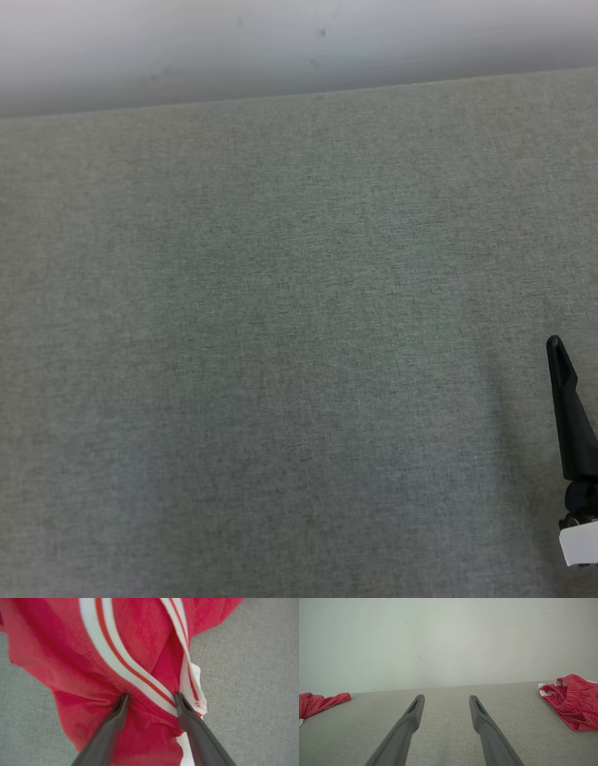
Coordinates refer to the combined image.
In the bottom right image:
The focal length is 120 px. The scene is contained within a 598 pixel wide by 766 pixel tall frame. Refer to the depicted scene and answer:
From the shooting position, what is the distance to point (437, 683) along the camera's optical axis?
58.8 cm

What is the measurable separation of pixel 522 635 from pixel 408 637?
0.467 m

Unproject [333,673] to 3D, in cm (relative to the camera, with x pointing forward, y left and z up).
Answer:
(67.3, 69.1, 5.1)

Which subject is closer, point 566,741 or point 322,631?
point 566,741

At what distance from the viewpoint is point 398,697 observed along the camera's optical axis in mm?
356

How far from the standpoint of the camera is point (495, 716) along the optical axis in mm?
220

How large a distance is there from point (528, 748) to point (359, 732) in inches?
12.23

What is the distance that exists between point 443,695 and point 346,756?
23.1cm

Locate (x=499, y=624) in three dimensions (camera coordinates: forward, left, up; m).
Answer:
(0.434, -0.198, 0.220)

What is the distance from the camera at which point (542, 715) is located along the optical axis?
20.7 centimetres

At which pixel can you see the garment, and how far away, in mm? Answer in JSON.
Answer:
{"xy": [320, 703], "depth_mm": 351}

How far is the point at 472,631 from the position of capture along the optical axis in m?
0.460

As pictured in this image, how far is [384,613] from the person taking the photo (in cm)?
48.3

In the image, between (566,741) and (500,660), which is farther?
(500,660)

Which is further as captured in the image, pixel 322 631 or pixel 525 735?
pixel 322 631

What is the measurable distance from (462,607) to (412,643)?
0.253m

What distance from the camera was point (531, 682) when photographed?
329 mm

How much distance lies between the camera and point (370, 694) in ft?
1.401
